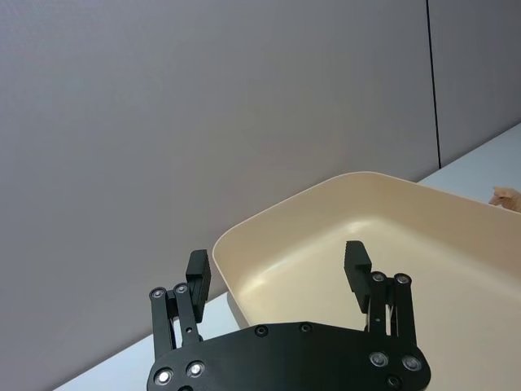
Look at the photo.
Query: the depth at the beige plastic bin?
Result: About 0.343 m.
